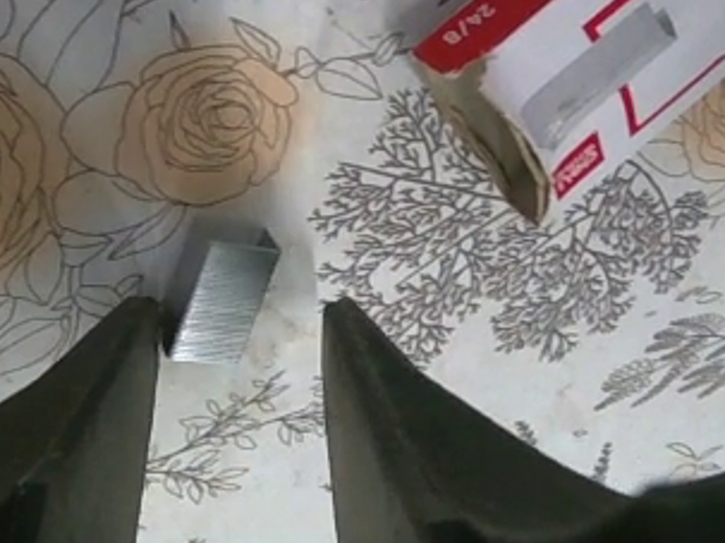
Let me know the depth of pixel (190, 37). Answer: Estimated at 12.7 cm.
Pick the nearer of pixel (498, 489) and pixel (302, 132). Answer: Pixel (498, 489) is nearer.
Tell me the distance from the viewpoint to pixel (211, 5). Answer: I'd say 12.5 cm.
